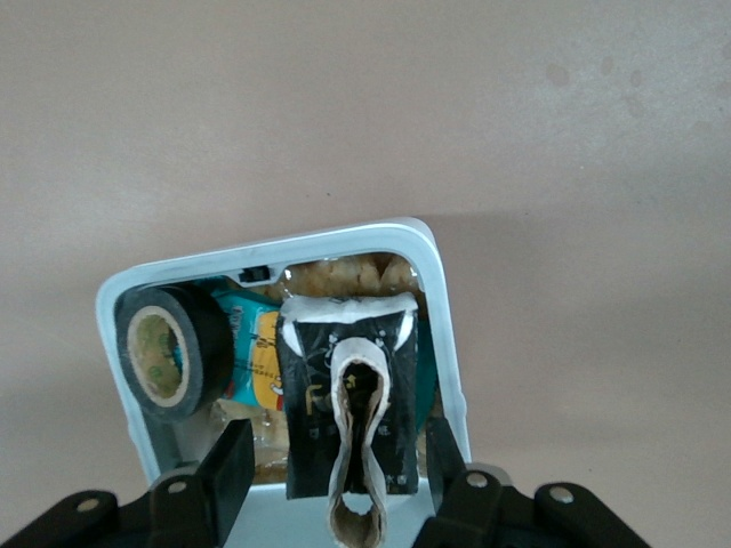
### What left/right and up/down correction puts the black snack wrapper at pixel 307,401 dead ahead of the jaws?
left by 1.2 cm, up by 1.3 cm

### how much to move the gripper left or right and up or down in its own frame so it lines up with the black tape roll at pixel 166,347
left by 7.9 cm, up by 2.3 cm

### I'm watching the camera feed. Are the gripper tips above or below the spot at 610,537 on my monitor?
above

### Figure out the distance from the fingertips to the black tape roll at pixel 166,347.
9.1 cm

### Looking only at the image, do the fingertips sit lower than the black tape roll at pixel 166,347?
yes

